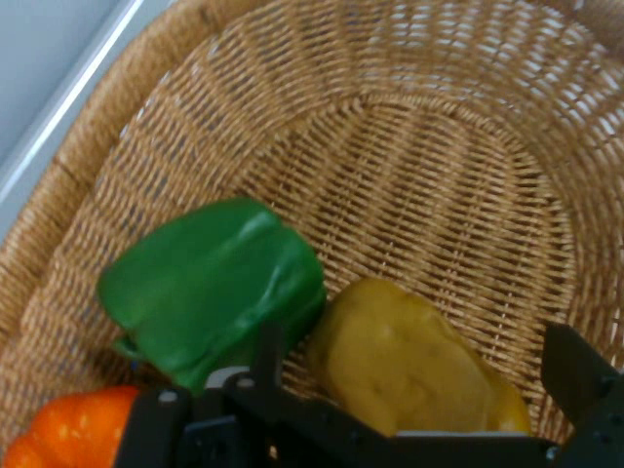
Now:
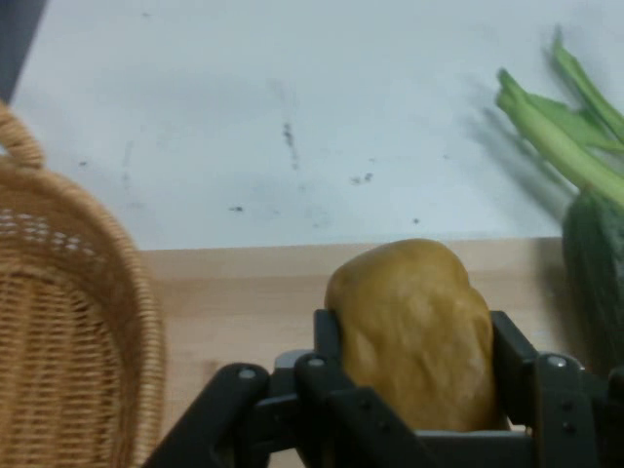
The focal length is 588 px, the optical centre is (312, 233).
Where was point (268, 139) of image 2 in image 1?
out of view
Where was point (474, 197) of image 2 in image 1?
out of view
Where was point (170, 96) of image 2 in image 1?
out of view
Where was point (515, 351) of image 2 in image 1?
on the gripper
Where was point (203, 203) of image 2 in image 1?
out of view
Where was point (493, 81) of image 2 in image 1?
out of view
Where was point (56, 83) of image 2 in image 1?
out of view
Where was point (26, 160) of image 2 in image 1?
out of view
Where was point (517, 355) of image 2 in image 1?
on the gripper
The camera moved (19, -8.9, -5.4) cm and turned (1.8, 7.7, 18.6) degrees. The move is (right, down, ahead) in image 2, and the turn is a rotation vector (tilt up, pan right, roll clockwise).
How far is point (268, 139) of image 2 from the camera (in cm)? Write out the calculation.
Match in image 1: out of view, so can't triangulate
Estimated depth ≈ 39.7 cm
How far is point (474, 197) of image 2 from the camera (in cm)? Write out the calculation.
Match in image 1: out of view, so can't triangulate
Estimated depth ≈ 37.2 cm
